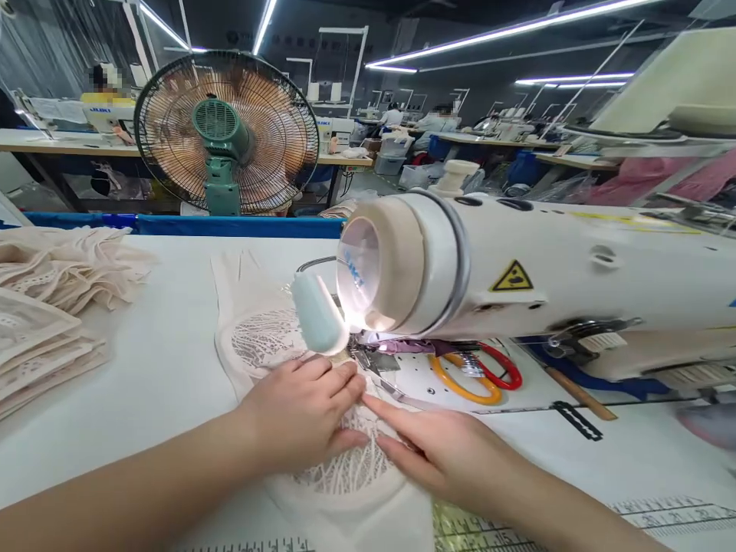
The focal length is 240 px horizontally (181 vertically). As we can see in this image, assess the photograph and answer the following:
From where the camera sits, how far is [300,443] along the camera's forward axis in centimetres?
16.7

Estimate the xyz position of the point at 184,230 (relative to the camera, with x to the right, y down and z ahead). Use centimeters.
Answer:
(-45.7, -15.4, 50.7)

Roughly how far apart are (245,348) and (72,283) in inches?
9.14

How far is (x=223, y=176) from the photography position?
0.508 m

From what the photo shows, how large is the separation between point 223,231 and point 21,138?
155.5 cm

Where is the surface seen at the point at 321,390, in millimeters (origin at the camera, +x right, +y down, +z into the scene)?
(-41, 133, 209)

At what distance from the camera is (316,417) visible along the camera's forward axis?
18.5 cm

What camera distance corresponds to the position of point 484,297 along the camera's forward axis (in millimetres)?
132

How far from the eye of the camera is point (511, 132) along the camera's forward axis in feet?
10.940

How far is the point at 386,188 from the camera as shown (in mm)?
3709

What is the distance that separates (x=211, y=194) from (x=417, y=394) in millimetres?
663

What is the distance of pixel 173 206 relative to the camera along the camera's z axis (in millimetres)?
1592

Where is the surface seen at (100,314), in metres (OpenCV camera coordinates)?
(-0.334, 0.067, 0.225)

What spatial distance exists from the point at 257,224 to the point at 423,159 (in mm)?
4578

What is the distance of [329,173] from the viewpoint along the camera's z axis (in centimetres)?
177.5

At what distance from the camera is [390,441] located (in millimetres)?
221

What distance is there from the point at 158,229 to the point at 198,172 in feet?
0.760
